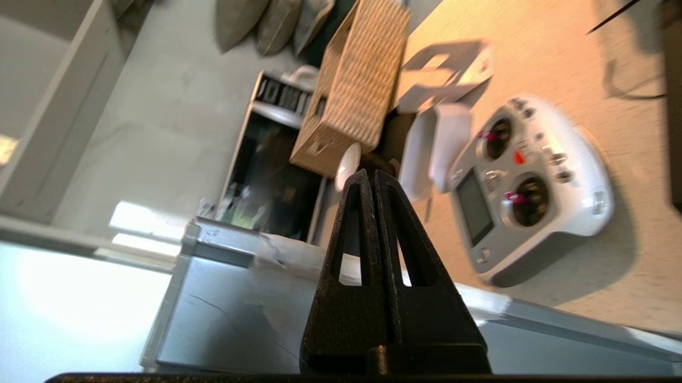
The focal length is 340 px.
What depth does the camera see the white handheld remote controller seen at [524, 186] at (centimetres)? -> 32.8 centimetres
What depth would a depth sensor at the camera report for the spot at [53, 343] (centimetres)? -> 53.1 centimetres
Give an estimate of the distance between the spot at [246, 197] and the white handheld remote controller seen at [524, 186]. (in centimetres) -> 77.8 centimetres
